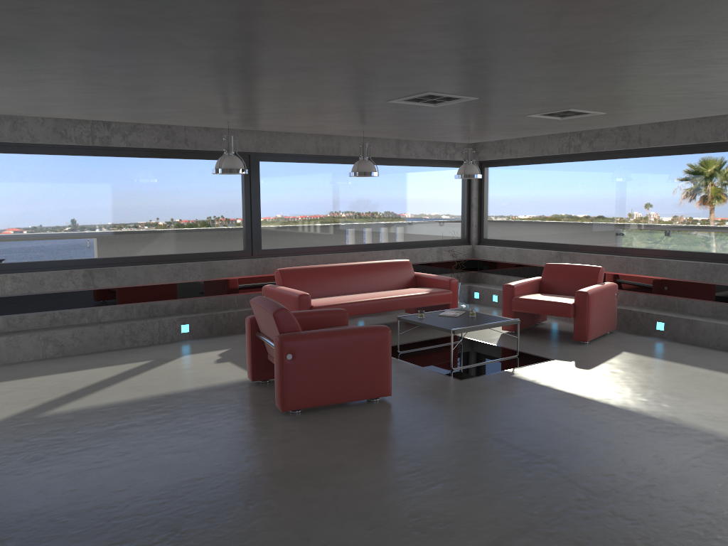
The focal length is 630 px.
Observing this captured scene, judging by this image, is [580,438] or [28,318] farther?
[28,318]

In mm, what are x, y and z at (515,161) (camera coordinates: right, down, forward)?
(2528, -1862, 10551)

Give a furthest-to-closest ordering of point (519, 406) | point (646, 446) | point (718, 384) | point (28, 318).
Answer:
point (28, 318) > point (718, 384) > point (519, 406) > point (646, 446)

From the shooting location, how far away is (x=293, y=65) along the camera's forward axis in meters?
4.04

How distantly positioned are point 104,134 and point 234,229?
2105 millimetres

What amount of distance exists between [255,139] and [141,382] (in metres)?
3.96

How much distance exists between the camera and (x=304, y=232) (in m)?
9.52

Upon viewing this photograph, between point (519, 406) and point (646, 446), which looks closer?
point (646, 446)

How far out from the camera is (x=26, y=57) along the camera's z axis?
378cm

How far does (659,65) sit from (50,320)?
6.89m

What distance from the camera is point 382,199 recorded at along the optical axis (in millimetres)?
10293

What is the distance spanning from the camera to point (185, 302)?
8.43 metres

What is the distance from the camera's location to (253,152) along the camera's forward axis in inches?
349

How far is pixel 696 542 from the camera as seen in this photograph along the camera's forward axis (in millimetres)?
3271

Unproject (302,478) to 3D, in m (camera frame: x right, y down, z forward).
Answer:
(-0.39, 1.32, 4.05)

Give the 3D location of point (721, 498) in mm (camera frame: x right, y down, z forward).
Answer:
(2123, 1339, 3740)

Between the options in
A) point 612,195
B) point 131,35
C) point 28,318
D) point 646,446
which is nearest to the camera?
point 131,35

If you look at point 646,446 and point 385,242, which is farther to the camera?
point 385,242

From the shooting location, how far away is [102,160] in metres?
7.83

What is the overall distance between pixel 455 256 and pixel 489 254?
121 centimetres

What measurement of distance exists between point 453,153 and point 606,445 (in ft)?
23.3

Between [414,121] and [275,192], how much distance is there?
2.95 meters

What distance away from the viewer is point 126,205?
804 centimetres
